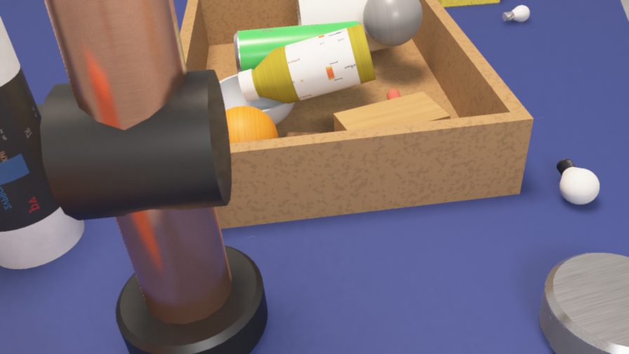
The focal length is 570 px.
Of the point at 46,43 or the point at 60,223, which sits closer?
the point at 60,223

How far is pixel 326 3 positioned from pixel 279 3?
0.13 metres

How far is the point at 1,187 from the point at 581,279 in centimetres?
40.5

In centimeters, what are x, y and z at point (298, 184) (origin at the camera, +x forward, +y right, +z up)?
(46.1, -1.3, -0.6)

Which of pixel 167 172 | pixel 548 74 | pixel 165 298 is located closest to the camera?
pixel 167 172

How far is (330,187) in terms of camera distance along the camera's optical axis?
1.530 feet

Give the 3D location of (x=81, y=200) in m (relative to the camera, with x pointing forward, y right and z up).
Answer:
(0.285, -0.117, -0.012)

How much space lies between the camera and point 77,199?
0.28m

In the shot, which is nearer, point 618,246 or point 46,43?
point 618,246

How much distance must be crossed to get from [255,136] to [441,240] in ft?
0.58

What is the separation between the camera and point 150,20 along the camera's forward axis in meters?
0.26

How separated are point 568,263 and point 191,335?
0.814 feet

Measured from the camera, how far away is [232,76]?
2.047 ft

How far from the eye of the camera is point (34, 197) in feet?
1.41

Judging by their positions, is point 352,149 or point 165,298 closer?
point 165,298

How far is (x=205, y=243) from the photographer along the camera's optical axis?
1.090 feet

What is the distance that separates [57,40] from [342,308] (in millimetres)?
251

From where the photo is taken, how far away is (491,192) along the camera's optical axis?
1.597 ft

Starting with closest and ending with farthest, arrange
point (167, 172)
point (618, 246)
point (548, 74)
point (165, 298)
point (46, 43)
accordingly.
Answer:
point (167, 172)
point (165, 298)
point (618, 246)
point (548, 74)
point (46, 43)

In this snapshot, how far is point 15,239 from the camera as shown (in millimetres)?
439

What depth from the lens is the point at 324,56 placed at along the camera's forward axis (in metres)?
0.52

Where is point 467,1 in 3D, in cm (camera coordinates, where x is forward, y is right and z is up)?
(84.5, 22.7, 26.0)

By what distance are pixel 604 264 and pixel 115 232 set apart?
37.8 centimetres
